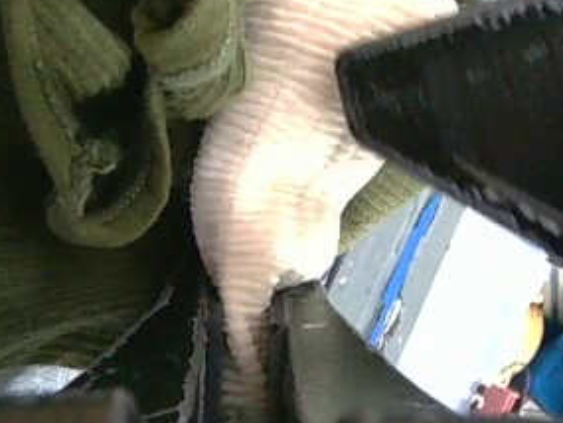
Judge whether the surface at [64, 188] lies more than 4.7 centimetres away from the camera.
yes
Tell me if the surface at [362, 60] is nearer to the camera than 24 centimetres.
yes
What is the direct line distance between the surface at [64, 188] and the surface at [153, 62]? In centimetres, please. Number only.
1.7
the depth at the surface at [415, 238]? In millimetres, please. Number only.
292
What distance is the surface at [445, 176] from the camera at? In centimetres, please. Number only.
9.3
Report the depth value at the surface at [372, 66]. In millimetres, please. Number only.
96
